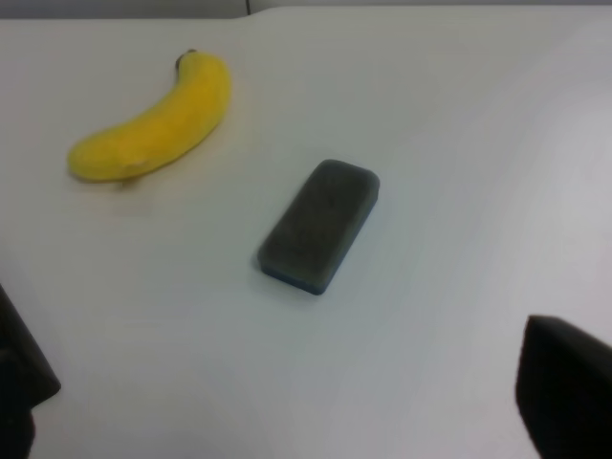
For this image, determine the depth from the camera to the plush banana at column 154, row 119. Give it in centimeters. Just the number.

48.9

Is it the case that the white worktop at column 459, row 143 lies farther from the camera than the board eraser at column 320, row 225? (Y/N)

Y

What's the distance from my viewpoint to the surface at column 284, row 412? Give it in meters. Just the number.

0.371

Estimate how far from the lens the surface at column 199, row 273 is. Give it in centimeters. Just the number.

43.1

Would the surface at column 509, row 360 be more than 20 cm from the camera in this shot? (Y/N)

Y

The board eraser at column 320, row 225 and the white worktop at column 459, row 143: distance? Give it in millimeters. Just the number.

155

